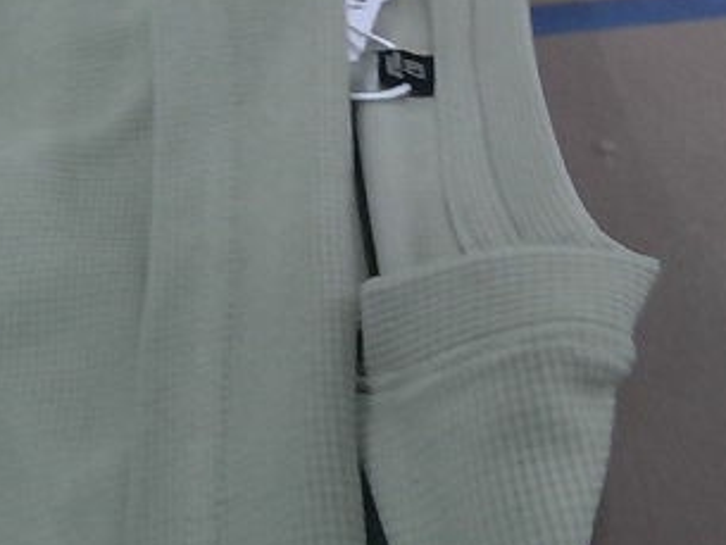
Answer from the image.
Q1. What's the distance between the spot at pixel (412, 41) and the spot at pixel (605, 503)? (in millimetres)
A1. 121 millimetres.

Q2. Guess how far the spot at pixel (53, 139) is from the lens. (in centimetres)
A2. 28.6 centimetres.

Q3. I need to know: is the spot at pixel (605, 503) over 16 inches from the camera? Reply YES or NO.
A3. NO.

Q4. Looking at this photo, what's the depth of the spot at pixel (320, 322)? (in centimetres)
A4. 21.9 centimetres.

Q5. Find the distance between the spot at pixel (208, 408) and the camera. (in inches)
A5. 8.8 inches.

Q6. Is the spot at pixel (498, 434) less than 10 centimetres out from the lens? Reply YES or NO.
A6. NO.

